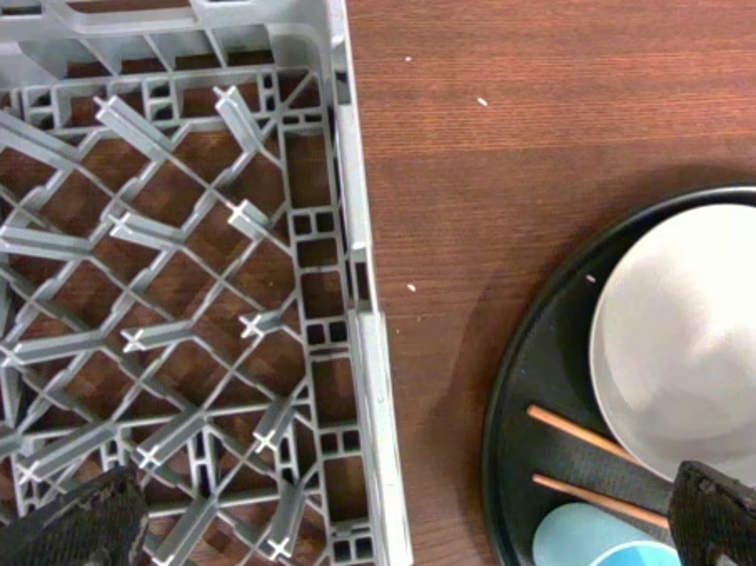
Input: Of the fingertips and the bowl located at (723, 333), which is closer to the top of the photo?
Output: the bowl located at (723, 333)
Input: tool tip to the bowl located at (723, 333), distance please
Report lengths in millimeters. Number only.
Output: 347
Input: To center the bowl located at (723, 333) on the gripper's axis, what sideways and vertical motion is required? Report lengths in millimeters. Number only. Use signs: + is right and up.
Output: 213, -109
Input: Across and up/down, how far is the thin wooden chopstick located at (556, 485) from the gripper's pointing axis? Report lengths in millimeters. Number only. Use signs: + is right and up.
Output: 95, -193
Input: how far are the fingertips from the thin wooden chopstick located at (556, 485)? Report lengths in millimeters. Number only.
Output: 291
